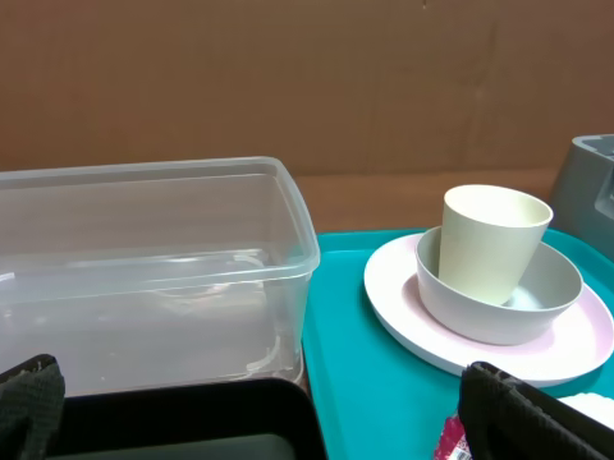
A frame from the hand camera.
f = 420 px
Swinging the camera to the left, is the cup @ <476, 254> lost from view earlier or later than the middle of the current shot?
earlier
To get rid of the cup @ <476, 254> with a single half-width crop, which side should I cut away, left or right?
right
